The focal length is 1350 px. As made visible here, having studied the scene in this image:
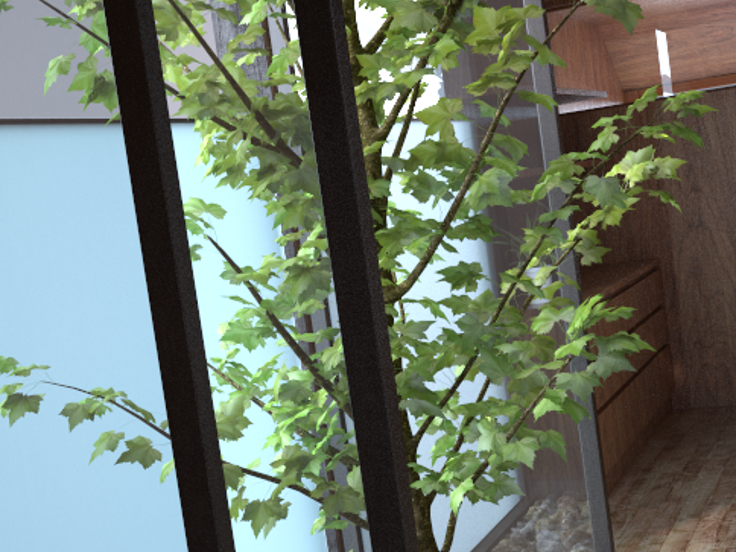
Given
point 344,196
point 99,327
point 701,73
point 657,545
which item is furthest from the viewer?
point 701,73

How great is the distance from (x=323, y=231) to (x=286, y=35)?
9.3 inches

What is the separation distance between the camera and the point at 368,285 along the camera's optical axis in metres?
1.59

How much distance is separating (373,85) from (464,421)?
71 cm

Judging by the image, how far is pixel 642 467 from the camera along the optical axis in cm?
566

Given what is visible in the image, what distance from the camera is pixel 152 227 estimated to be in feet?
5.35

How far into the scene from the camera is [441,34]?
2479 mm

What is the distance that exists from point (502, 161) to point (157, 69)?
0.77 meters

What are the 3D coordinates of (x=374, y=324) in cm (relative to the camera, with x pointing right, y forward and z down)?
(1, 159, 6)

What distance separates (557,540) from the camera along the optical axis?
3.68 meters

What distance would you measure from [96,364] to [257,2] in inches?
19.5

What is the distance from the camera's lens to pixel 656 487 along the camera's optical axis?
209 inches

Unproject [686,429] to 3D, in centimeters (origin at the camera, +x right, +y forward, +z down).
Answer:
(147, 631, 71)

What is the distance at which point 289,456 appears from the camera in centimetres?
167

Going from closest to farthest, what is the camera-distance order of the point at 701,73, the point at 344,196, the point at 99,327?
the point at 344,196, the point at 99,327, the point at 701,73

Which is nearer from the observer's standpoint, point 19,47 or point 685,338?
point 19,47

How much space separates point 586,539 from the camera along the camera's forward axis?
365 centimetres

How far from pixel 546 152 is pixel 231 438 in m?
2.04

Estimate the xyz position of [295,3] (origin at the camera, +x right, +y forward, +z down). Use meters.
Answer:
(-0.09, 1.59, -0.32)

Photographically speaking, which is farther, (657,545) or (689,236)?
(689,236)

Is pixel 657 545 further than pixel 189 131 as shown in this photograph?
Yes

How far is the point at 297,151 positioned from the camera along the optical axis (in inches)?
63.9

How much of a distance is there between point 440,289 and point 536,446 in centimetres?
138
